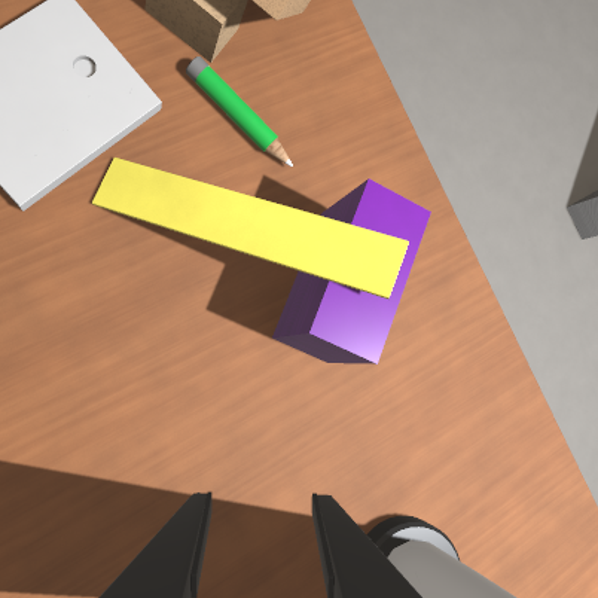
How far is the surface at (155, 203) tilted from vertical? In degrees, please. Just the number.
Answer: 63
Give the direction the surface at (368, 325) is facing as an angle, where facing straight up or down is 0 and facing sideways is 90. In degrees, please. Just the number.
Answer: 0
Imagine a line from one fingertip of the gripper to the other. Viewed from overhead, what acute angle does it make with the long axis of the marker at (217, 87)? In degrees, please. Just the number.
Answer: 42
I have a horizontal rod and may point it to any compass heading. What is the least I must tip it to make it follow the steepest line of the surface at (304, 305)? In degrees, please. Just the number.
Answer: 90
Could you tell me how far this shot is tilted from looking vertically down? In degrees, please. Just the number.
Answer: 21
